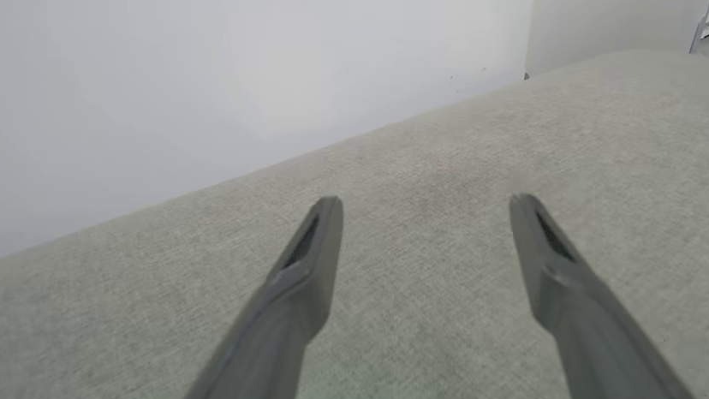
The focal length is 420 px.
Q1. Is it the spot at pixel 668,78 or the spot at pixel 434,372 that's farther from the camera?
A1. The spot at pixel 668,78.

Q2. Is the spot at pixel 366,331 out past 7 cm from the camera?
A2. Yes.

Q3. Compare the spot at pixel 312,374 with the spot at pixel 205,166: which one is closer to the camera?
A3. The spot at pixel 312,374.

Q4. Say the depth of the spot at pixel 211,302.
A4. 18.7 cm.

Q5. the camera and the spot at pixel 594,101 less than 20 cm apart?
A5. No.

Q6. What is the true 3D distance from the spot at pixel 594,101 to the spot at pixel 434,372?
A6. 26.9 cm.

